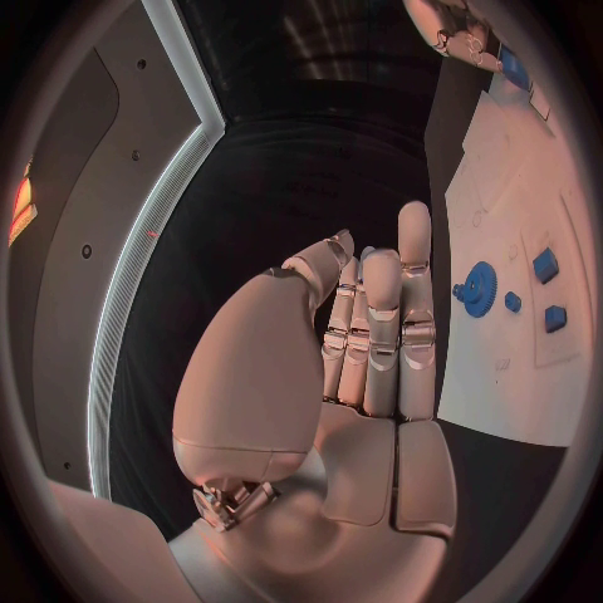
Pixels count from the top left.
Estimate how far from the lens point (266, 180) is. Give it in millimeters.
Approx. 855 mm.
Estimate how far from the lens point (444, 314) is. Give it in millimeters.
Approx. 261 mm.
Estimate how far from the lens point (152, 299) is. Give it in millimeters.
Approx. 857 mm.
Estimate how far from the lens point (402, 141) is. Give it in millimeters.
Approx. 784 mm.
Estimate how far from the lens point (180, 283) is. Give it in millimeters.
Approx. 830 mm.
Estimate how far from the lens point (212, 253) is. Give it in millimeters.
Approx. 816 mm.
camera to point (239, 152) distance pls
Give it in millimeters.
Approx. 1003 mm.
